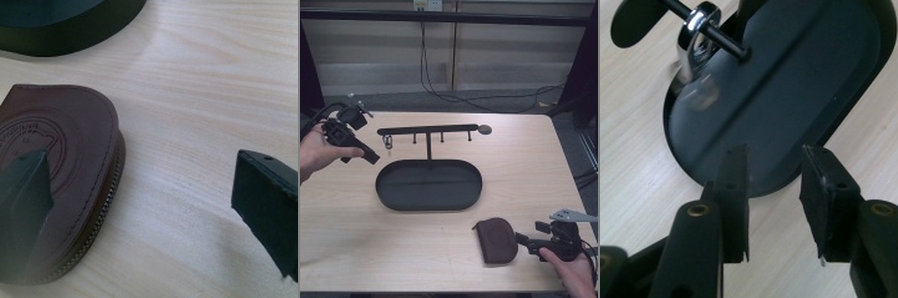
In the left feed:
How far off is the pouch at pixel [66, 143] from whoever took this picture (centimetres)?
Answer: 13.8 centimetres
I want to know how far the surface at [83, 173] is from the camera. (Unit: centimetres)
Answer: 12.9 centimetres
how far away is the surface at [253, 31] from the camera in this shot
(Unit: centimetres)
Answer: 19.7 centimetres
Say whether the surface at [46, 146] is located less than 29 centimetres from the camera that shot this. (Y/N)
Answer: Y
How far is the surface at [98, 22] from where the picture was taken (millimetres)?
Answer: 203 millimetres
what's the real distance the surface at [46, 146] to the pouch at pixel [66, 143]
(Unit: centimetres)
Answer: 1.1 centimetres
